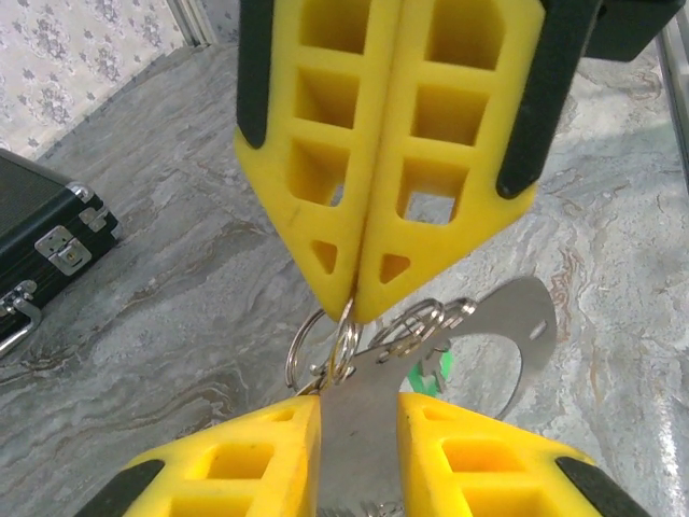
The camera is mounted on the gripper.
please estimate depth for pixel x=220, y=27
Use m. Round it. I'd estimate 0.78m.
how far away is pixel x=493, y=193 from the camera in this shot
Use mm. I'd say 65mm.
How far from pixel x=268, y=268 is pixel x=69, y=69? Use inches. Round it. They're about 20in apart.
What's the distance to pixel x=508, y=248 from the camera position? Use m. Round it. Its depth is about 0.31m.
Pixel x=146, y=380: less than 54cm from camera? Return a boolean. true
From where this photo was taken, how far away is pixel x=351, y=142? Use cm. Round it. Its depth is about 7cm.
